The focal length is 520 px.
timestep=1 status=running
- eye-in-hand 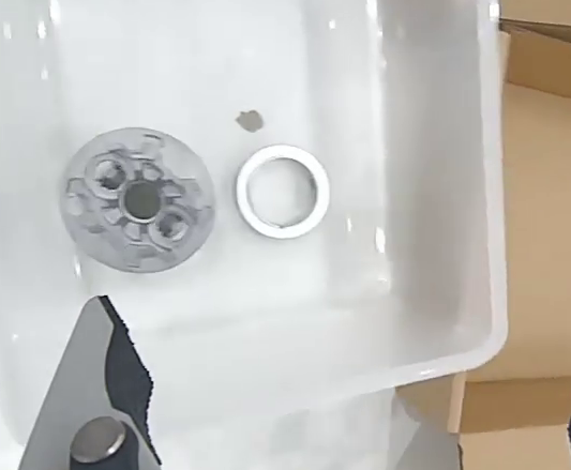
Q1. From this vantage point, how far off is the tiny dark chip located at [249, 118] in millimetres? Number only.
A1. 284

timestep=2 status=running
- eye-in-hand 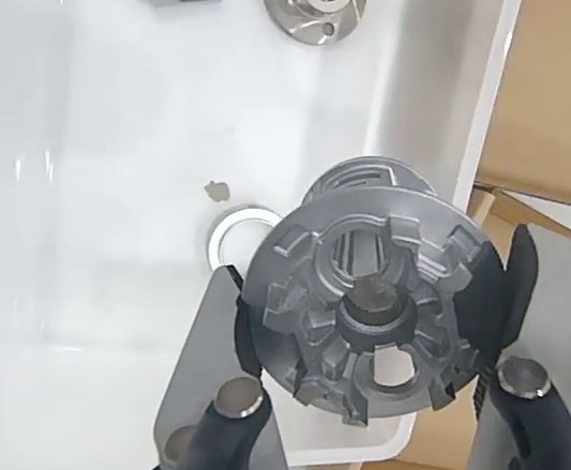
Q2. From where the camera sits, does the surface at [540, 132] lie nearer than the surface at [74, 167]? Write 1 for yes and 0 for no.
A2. 0

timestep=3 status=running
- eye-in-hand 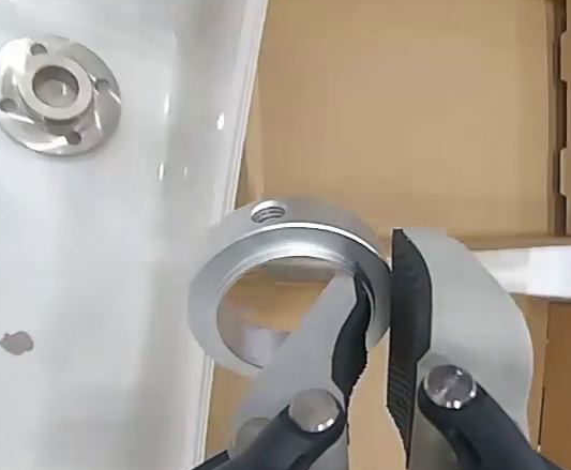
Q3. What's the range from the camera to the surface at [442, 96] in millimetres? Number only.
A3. 354

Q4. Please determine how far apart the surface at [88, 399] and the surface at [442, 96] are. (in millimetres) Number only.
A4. 283

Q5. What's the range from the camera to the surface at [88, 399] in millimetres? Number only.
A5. 287

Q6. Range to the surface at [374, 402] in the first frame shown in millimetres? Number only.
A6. 319

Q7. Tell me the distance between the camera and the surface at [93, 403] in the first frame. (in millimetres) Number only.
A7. 98

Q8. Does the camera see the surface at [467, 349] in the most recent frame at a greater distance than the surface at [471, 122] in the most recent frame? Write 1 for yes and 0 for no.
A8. 0

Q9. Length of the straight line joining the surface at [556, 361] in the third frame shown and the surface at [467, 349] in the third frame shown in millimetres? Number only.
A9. 350

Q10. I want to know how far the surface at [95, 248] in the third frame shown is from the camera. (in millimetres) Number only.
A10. 285

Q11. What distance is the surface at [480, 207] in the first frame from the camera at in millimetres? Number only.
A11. 232

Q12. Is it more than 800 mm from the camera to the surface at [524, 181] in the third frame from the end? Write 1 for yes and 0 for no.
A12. 0

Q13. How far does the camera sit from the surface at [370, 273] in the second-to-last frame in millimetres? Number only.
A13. 106

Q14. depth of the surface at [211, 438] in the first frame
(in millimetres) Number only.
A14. 299

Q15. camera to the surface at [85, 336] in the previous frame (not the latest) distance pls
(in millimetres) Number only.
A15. 307

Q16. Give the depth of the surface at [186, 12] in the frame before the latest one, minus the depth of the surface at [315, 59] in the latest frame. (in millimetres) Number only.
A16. -43

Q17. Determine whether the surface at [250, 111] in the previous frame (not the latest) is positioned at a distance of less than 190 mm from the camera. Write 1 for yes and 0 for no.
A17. 0

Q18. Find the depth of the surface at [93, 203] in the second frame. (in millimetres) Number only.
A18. 292

